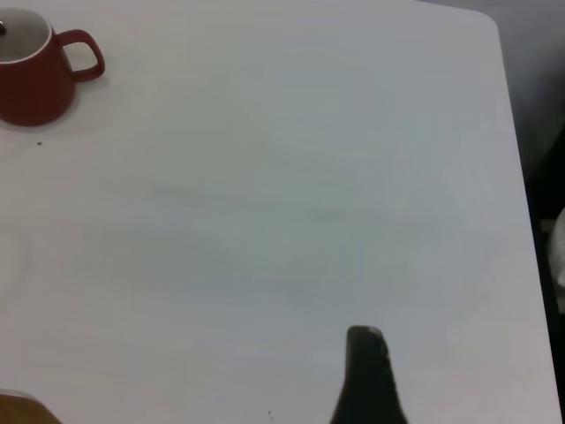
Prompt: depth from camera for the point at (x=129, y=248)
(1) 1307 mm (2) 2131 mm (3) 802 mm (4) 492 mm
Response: 4

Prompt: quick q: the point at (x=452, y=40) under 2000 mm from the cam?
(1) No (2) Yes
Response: 2

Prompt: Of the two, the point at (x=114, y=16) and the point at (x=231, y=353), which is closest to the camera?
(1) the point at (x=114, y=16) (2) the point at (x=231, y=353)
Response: 2

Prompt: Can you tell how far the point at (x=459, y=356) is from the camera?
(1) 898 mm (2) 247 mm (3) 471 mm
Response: 3

